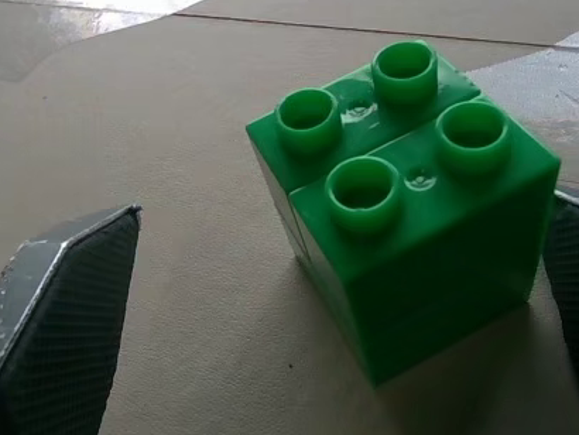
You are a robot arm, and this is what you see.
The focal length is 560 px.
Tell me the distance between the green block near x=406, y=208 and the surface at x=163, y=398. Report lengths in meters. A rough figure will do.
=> 0.06 m
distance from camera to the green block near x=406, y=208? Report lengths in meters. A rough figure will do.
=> 0.07 m
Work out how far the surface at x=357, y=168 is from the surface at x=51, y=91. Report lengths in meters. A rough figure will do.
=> 0.15 m
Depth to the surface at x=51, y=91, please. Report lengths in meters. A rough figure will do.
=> 0.19 m
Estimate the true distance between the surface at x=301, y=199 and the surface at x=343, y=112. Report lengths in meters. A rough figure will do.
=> 0.02 m
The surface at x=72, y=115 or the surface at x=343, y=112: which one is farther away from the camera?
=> the surface at x=72, y=115
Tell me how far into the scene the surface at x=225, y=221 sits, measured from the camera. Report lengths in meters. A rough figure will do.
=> 0.13 m
